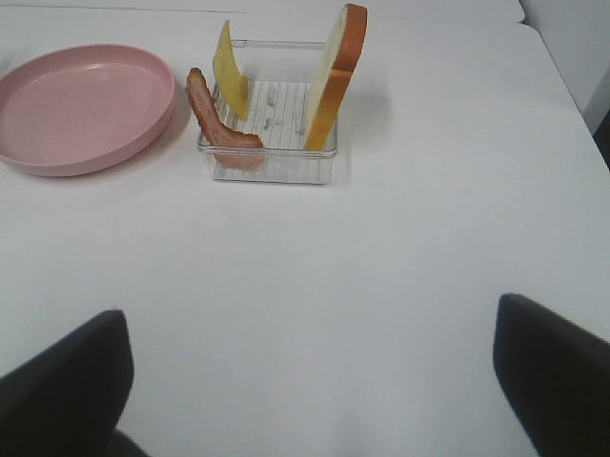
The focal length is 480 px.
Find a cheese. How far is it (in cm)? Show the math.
Position in the image: (229, 71)
Endpoints: (218, 40), (245, 120)
Apparent size = sqrt((245 - 218)^2 + (120 - 40)^2) = 84 px
Physical size ≈ 8.9 cm
Depth = focal length * physical size / apparent size = 480 * 8.9 / 84 = 50.9 cm
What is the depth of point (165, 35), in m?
0.656
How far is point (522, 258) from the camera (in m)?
0.424
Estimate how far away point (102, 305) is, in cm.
39.2
